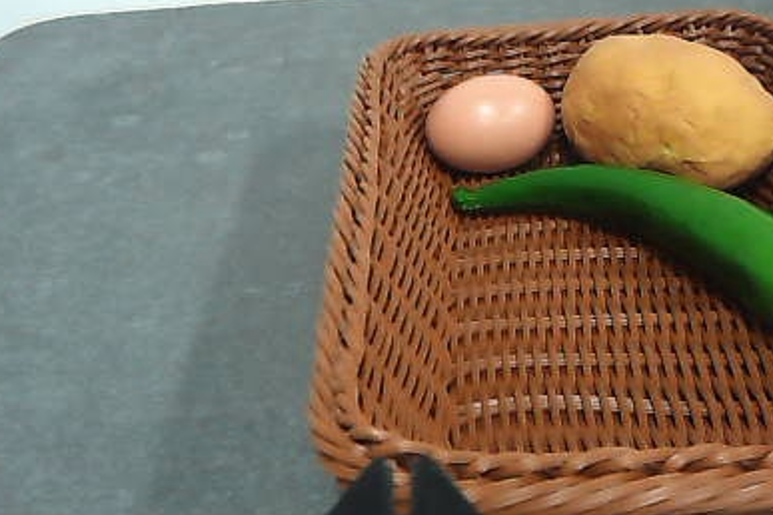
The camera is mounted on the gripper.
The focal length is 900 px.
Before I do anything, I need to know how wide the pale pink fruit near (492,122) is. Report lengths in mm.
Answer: Close to 57 mm.
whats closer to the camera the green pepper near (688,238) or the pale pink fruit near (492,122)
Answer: The green pepper, by the look of it.
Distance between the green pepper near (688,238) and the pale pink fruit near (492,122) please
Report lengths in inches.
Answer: It comes to 4.4 in.
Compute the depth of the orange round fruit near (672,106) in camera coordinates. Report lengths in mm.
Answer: Looks like 357 mm.
